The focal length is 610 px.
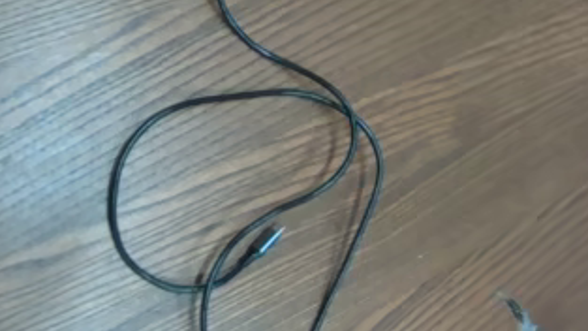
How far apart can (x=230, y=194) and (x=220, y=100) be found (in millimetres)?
70

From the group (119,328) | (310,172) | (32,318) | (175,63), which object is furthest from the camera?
(310,172)

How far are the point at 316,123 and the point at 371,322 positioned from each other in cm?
16.7

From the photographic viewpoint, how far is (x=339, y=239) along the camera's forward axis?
1.621ft

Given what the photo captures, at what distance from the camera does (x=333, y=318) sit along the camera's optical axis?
48.9 cm

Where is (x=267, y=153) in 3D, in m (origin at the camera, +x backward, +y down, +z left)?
(-0.468, -0.009, 0.021)

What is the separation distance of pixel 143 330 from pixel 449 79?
1.103 feet

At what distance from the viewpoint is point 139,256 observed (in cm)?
41.8

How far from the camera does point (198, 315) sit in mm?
436

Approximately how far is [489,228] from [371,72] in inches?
7.13

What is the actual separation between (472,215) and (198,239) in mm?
256

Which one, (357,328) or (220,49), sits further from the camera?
(357,328)

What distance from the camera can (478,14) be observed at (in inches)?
22.62

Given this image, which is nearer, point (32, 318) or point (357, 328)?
point (32, 318)

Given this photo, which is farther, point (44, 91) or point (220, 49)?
point (220, 49)

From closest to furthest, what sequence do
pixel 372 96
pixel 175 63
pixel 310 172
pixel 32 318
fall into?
pixel 32 318
pixel 175 63
pixel 310 172
pixel 372 96

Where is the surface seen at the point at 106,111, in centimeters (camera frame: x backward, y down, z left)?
(-41.1, -3.7, 13.0)

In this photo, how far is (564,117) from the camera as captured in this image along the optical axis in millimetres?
620

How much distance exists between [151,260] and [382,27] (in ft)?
0.890

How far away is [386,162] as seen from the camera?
51.9 cm

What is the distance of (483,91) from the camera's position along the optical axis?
573 millimetres

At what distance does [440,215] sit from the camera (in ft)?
1.783

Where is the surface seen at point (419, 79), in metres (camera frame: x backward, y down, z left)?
(-0.540, -0.073, -0.106)
